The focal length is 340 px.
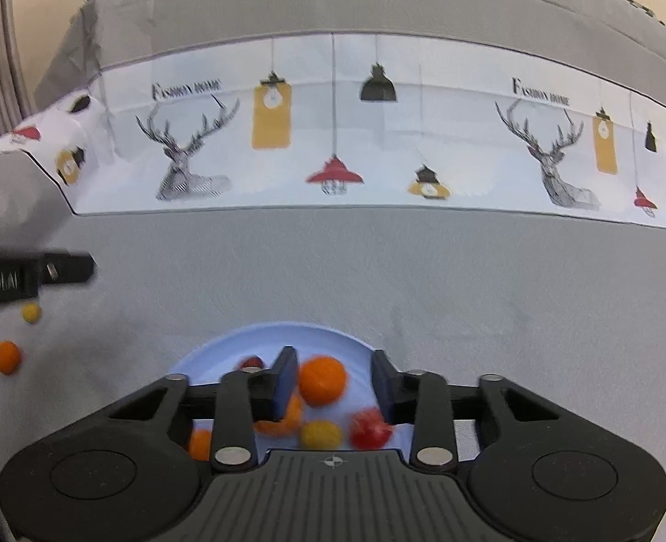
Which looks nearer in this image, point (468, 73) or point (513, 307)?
point (513, 307)

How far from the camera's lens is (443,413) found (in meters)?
0.073

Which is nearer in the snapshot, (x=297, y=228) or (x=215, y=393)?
(x=215, y=393)

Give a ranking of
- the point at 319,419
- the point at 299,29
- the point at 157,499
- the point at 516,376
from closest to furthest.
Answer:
the point at 157,499
the point at 319,419
the point at 516,376
the point at 299,29

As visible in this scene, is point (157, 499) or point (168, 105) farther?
point (168, 105)

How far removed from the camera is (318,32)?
460mm

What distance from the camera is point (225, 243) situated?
0.403m

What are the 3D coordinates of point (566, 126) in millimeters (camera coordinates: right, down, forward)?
(426, -267, 480)

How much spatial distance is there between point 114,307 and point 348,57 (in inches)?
19.31

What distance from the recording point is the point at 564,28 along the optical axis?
41.2 cm

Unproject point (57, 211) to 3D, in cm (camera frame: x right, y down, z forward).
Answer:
(-43.5, -9.6, 40.6)

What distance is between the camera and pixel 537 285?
339 mm

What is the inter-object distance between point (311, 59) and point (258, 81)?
94mm

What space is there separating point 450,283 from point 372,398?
0.160m

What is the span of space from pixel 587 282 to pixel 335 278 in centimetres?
31.2

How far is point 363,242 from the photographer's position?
1.307 ft

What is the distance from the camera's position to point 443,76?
475mm

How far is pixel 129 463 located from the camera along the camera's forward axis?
4.8 cm

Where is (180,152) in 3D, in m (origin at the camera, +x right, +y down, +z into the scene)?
(-0.259, -0.203, 0.520)

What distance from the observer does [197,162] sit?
0.514 metres

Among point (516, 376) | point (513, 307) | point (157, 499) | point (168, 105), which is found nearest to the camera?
point (157, 499)

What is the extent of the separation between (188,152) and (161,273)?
258 millimetres

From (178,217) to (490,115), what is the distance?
0.516m
